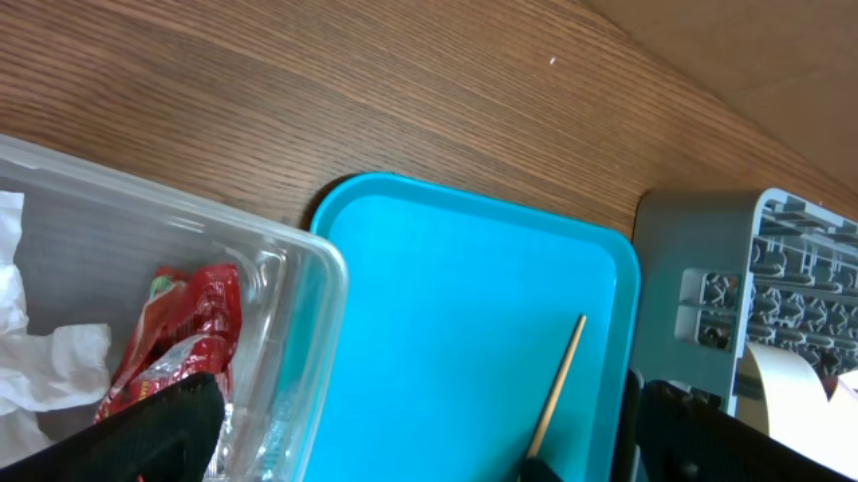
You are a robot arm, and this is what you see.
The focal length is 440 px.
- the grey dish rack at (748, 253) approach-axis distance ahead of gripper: 22.3 cm
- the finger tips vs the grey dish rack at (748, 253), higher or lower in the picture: Lower
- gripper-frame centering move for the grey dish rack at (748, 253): Right: 24.4 cm, then down: 8.1 cm
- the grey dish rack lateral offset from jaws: Right: 24.4 cm
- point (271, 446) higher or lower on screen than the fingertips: Lower
